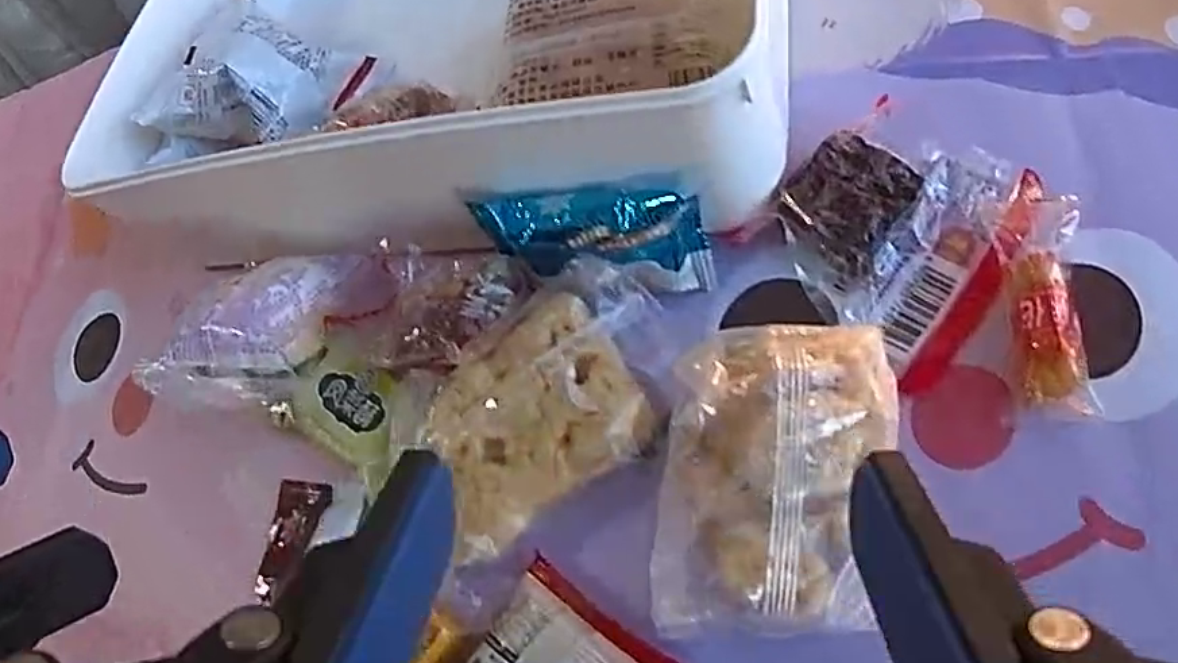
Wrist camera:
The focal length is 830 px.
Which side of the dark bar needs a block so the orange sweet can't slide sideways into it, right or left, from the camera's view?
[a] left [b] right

[b] right

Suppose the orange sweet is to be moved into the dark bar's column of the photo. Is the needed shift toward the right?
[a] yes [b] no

[b] no

